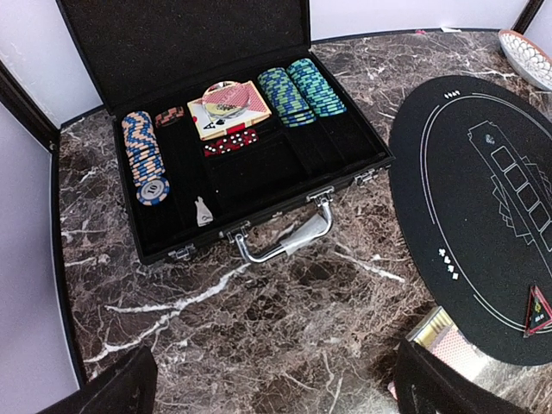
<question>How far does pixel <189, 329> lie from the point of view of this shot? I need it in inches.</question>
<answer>10.9 inches</answer>
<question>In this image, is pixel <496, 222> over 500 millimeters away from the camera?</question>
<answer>No</answer>
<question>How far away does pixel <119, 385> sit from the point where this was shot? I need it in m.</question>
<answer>0.066 meters</answer>
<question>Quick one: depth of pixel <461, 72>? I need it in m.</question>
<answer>0.426 meters</answer>
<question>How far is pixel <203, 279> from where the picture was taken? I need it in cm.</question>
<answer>29.6 centimeters</answer>
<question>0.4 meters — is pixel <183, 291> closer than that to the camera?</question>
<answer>Yes</answer>
